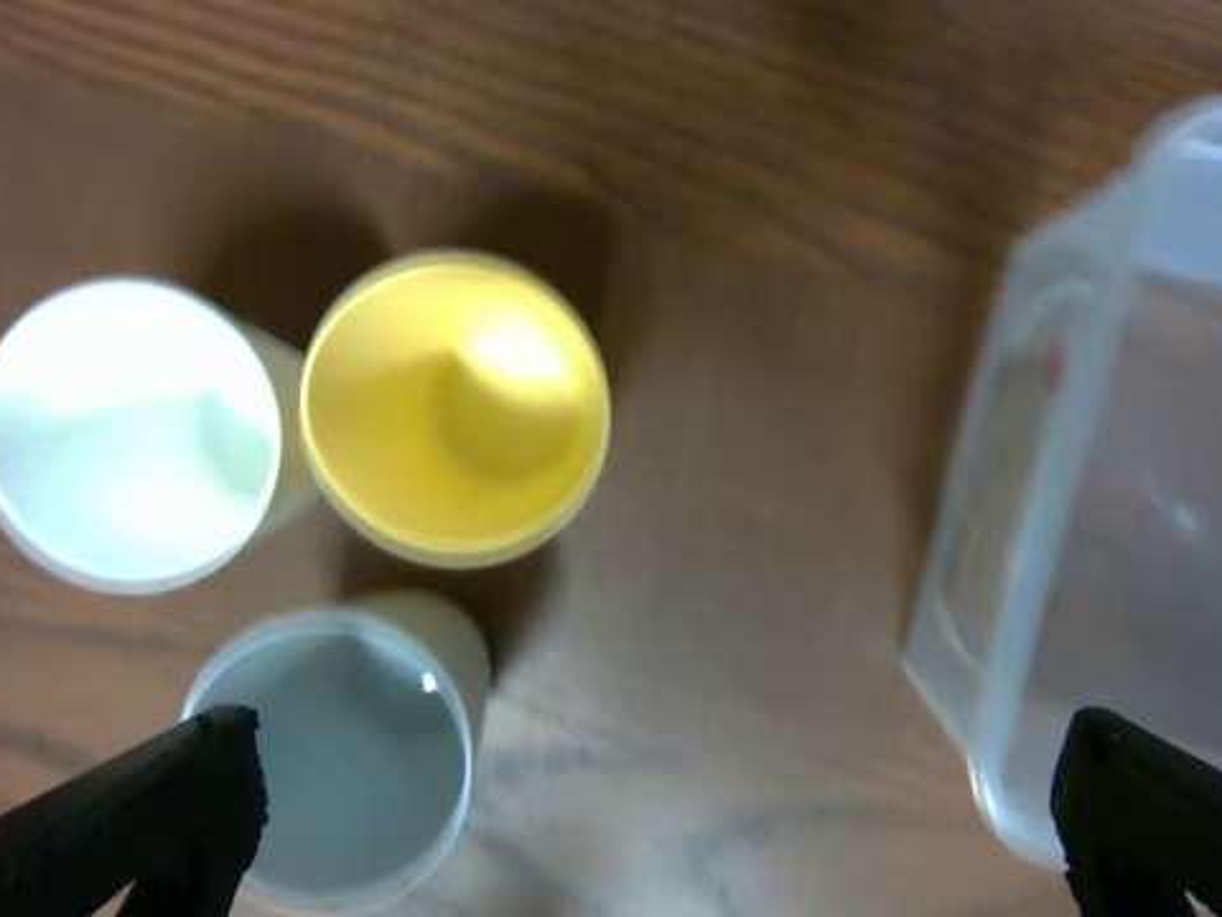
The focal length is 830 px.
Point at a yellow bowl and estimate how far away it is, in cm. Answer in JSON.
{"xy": [451, 373], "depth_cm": 28.6}
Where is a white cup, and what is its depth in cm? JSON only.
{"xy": [141, 467], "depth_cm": 25.0}
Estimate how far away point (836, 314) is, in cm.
28.8
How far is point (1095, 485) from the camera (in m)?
0.29
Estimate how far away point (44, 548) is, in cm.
20.9
